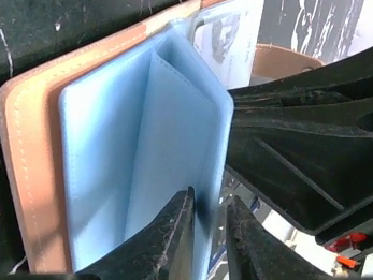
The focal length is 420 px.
**Range to the spot at pixel (x=304, y=60)?**
Roughly 233 mm.

**Tell me the distance from the viewpoint to the blue pocket at (x=146, y=155).**
Roughly 157 mm.

**am i right that the spot at pixel (x=345, y=5) is further from camera than the spot at pixel (x=231, y=21)
True or false?**
True.

**Report the depth value at the spot at pixel (x=252, y=3).**
Roughly 209 mm.

**nearer the camera? the spot at pixel (x=276, y=155) or the spot at pixel (x=228, y=113)**
The spot at pixel (x=228, y=113).

**Give me the range from the camera to the spot at pixel (x=71, y=7).**
Roughly 116 mm.

**How far is the blue pocket at (x=146, y=155) to the spot at pixel (x=228, y=113)?**
Roughly 42 mm.

